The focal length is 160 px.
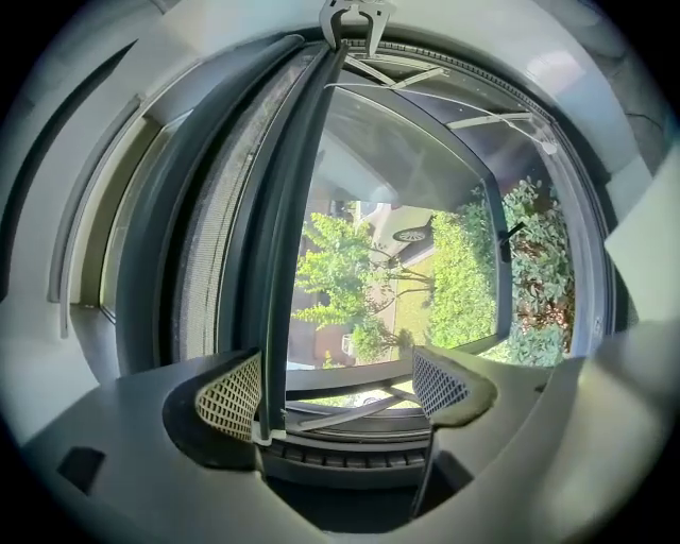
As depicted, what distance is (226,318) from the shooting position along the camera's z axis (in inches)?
4.03

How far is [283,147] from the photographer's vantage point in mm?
126

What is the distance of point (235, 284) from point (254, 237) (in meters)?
0.04

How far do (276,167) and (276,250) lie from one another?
0.08 m

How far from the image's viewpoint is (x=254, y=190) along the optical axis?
117 mm

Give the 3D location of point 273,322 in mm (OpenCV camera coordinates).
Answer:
(-48, 35, 106)

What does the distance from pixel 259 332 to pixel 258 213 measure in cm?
9.1

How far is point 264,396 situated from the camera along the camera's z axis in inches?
3.79

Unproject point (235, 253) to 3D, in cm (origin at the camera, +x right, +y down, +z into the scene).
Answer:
(-8.0, -1.5, 10.9)

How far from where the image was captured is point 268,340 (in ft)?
0.34

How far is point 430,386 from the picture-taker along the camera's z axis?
0.262 feet

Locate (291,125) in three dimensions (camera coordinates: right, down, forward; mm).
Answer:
(-51, -153, 129)

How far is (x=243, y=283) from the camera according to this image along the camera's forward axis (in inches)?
4.24

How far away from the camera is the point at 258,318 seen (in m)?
0.10

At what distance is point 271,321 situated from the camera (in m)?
0.11

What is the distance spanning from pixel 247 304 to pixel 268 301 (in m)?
0.02

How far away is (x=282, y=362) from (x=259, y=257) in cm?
7.9
